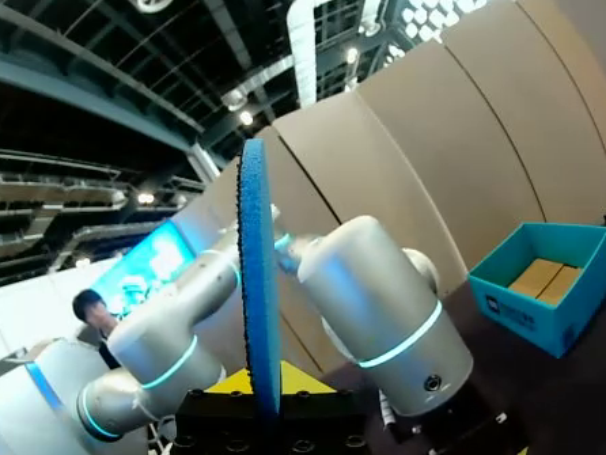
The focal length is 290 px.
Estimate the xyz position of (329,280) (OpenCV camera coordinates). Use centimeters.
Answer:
(2.2, 4.3, 23.3)

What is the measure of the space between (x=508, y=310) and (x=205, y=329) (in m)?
1.903

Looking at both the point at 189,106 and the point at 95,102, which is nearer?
the point at 95,102

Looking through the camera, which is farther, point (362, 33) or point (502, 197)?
point (362, 33)

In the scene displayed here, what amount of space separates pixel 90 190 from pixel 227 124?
3.249 m

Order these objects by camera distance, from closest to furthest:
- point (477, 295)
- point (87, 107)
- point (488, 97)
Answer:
point (477, 295), point (488, 97), point (87, 107)

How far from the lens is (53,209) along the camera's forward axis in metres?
3.937

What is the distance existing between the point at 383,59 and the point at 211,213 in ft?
18.462

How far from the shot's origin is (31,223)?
3.741m

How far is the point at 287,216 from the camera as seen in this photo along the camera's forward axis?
178.3 cm

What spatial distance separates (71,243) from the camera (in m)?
4.622

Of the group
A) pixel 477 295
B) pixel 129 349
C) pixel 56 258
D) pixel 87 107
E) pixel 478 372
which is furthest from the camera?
pixel 56 258

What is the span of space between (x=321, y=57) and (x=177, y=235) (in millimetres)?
5389

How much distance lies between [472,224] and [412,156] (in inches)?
25.62

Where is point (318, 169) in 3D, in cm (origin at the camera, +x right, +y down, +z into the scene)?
(9.7, -34.9, 168.6)

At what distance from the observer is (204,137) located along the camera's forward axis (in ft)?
19.748

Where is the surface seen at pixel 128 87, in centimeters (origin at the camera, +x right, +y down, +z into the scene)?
(-282.6, -247.6, 375.6)

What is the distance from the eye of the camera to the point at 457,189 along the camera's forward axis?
5.964 ft

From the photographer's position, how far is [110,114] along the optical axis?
3.493 metres

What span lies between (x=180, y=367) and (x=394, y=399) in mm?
282

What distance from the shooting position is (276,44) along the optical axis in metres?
4.911

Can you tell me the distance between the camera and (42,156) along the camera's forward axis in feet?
9.919

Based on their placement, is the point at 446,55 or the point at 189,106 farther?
the point at 189,106
